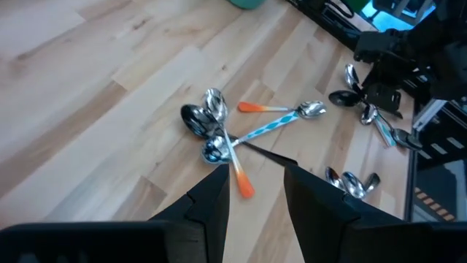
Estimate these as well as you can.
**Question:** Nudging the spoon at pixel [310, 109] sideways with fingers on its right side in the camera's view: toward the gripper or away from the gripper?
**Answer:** Toward the gripper

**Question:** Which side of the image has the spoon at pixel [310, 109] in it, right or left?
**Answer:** Right

